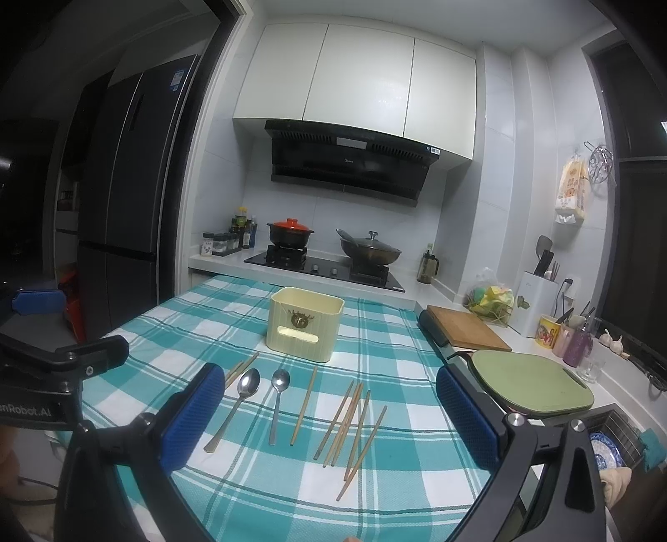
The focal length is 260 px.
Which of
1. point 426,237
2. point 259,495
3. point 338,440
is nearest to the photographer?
point 259,495

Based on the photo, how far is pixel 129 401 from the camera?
297mm

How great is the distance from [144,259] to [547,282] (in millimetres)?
1764

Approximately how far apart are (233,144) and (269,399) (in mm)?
1311

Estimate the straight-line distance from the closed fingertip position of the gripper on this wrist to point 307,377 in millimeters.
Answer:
410

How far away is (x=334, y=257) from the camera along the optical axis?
1.579 metres

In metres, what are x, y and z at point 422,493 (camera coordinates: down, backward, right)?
(0.287, -0.255, 0.130)

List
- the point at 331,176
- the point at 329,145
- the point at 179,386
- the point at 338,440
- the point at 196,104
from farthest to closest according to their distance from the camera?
1. the point at 331,176
2. the point at 329,145
3. the point at 196,104
4. the point at 179,386
5. the point at 338,440

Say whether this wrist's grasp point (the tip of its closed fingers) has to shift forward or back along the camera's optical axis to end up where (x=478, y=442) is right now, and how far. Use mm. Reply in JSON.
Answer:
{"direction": "back", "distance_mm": 60}

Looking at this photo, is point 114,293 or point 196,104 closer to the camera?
point 196,104

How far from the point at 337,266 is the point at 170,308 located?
36.56 inches

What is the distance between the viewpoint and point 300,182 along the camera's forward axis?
4.879 ft

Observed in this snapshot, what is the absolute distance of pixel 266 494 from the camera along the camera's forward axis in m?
0.232

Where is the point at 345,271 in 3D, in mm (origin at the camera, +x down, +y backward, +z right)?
(-88, -1301, 83)

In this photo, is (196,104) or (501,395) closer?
(501,395)

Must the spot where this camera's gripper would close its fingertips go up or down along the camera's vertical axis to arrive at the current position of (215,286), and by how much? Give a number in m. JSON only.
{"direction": "up", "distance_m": 0.044}

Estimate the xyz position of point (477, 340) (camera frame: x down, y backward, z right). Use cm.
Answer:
(15.0, -64.4, 43.0)

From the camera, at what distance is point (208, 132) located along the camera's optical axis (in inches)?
35.52

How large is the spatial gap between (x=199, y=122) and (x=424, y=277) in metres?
1.440

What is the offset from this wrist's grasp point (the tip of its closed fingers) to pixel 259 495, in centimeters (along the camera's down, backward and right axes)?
(21.6, -9.9, -8.6)

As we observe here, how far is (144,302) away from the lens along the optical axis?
1.056 meters

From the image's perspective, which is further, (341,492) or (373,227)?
(373,227)

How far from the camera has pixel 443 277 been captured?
1303 millimetres

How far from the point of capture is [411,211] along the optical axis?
1.486 metres

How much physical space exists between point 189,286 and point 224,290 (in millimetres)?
322

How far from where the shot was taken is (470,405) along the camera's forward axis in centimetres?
8.0

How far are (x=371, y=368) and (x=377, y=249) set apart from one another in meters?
0.704
